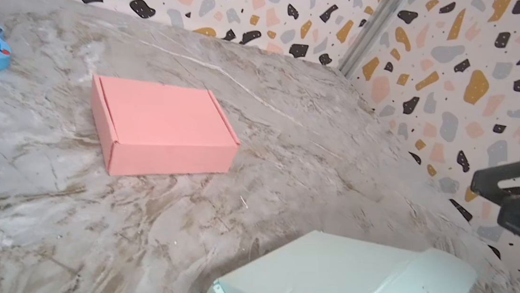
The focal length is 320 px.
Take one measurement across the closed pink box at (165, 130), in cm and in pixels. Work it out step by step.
Actual size: about 10.8 cm
Endpoints: (165, 85), (165, 174)
Size in pixels = 174 - 85 = 89 px
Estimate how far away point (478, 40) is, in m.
0.653
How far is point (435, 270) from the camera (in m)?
0.245
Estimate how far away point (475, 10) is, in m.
0.657
